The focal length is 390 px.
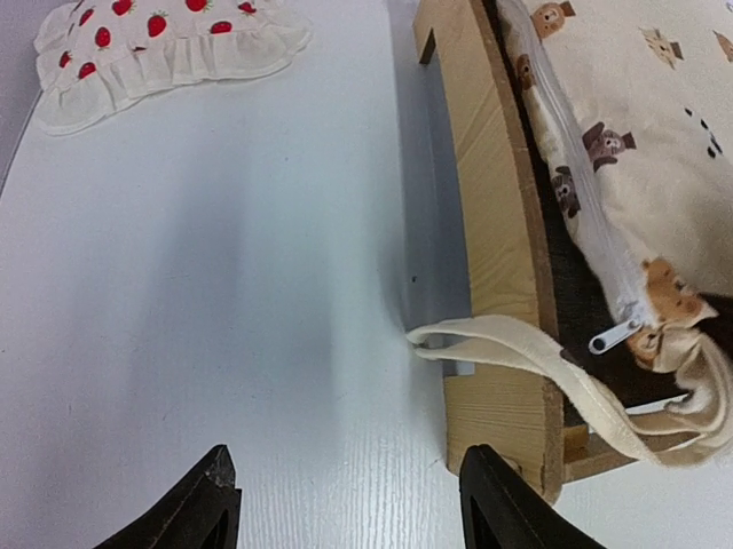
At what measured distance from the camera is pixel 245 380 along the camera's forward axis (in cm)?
22.2

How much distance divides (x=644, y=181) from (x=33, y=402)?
0.37m

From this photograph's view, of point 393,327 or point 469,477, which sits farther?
point 393,327

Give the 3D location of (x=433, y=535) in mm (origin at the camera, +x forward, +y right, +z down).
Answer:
(205, 50, 171)

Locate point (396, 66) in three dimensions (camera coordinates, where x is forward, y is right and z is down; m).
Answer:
(0.312, 0.037, -0.178)

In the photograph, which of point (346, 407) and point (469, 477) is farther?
point (346, 407)

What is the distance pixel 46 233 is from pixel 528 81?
1.100 ft

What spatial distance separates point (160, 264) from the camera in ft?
0.77

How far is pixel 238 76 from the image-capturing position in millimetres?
278

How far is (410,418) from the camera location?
227 mm

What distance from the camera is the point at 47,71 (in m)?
0.24

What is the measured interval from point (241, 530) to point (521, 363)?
19.0 centimetres

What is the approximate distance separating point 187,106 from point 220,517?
29.0 cm

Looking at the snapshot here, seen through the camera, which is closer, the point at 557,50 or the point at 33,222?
the point at 557,50

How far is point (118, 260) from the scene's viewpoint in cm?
23.2

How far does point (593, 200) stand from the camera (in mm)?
143

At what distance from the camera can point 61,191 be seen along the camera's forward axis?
0.24 m

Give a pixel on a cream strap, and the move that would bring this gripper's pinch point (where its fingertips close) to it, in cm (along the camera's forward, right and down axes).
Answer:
(519,343), offset (4.3, 6.2, -2.4)
